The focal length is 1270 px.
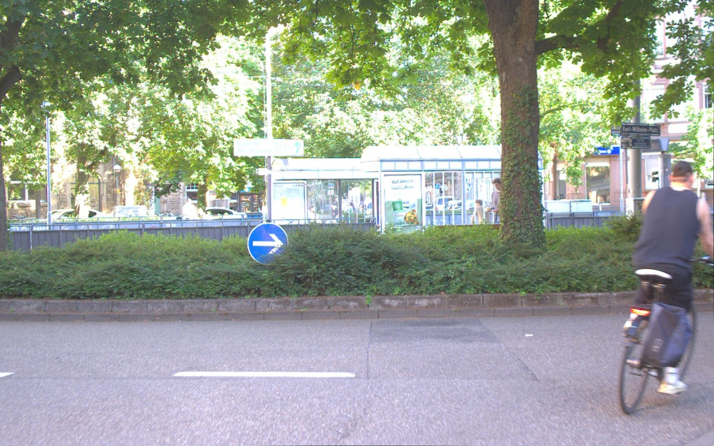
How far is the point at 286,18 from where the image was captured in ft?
73.9

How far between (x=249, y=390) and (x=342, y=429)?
1.82 metres

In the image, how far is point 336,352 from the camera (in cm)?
1254

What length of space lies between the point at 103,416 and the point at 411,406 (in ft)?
7.11

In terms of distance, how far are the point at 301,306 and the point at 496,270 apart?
9.22 ft

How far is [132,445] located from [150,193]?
71477 millimetres

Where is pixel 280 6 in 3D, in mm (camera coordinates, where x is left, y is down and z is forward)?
(1284, -3647, 22113)

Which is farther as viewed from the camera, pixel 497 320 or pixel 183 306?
pixel 183 306

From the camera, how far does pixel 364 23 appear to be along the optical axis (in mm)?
21493

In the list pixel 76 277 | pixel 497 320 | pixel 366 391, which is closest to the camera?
pixel 366 391

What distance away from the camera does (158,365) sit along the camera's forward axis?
1168 centimetres

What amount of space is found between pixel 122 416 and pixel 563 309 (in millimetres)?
8933

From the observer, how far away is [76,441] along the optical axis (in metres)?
8.03

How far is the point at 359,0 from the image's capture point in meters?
21.2

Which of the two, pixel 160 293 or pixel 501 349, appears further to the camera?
pixel 160 293

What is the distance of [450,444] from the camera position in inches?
305

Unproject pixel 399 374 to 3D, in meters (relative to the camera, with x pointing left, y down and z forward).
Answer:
(-0.38, 1.32, 10.84)

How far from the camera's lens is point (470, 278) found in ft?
56.8

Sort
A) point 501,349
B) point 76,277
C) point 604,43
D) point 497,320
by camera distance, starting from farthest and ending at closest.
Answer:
point 604,43, point 76,277, point 497,320, point 501,349

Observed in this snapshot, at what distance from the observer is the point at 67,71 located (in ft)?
71.8

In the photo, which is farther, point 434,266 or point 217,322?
point 434,266

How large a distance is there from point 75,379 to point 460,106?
158 feet

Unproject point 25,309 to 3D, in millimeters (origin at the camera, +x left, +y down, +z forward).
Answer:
(4649, 1276, 18013)
